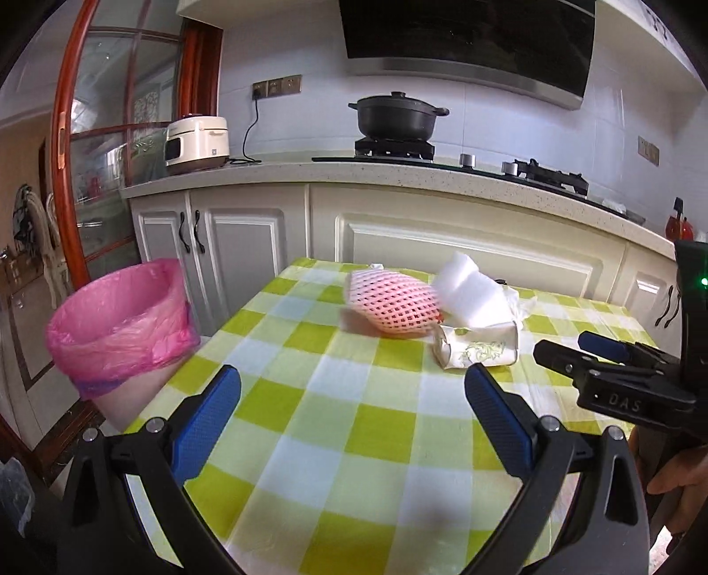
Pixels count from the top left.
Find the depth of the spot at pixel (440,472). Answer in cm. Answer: 18.2 cm or so.
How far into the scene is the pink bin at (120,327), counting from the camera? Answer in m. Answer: Approximately 0.207 m.
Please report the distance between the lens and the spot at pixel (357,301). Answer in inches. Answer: That's 12.4 in.
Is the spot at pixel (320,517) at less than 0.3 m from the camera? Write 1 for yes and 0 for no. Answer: 1
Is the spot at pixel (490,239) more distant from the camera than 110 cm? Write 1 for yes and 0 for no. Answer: 0
